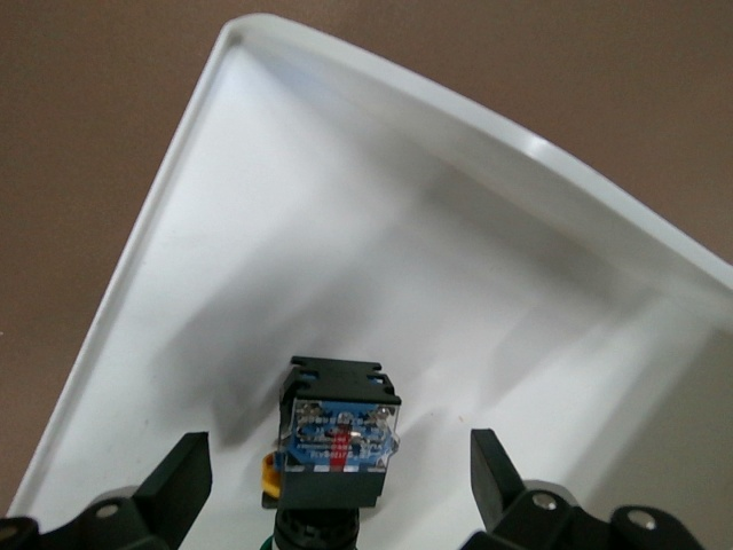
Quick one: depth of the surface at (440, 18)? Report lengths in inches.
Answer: 8.2 inches
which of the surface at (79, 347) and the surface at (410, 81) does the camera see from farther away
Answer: The surface at (79, 347)
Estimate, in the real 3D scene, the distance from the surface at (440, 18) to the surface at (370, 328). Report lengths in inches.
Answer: 6.0 inches
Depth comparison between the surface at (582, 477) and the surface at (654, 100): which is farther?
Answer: The surface at (654, 100)
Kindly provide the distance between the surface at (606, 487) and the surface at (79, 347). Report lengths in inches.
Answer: 9.9 inches
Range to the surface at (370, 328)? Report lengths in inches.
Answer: 6.2 inches
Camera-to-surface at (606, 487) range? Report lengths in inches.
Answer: 7.3 inches
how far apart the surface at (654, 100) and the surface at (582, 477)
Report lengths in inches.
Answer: 8.0 inches
